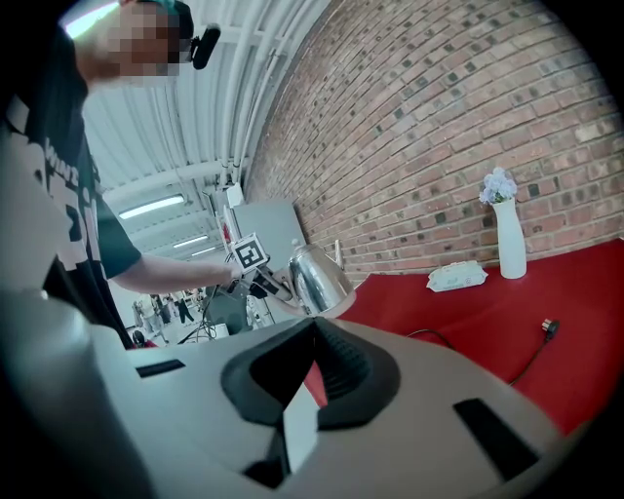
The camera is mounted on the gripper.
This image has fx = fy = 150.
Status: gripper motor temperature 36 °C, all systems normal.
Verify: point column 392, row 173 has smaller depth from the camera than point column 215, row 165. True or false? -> true
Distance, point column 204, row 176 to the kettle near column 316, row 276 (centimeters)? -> approx. 322 cm
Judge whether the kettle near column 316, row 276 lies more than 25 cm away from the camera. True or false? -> true
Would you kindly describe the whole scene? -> On the left, a person in a dark T-shirt and cap is holding a device with a black-and-white square marker next to a shiny metal kettle. On the right, a red surface against a brick wall holds a white vase of pale purple-blue flowers, a white packet and a black cable with a plug. Pale gripper parts fill the foreground, and a bright indoor space with ceiling lights can be seen behind.
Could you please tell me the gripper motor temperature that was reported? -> The reported gripper motor temperature is 36 °C.
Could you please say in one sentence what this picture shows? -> A wide-angle view from a gripper shows a person holding a shiny metal kettle beside a red-covered table against a brick wall.
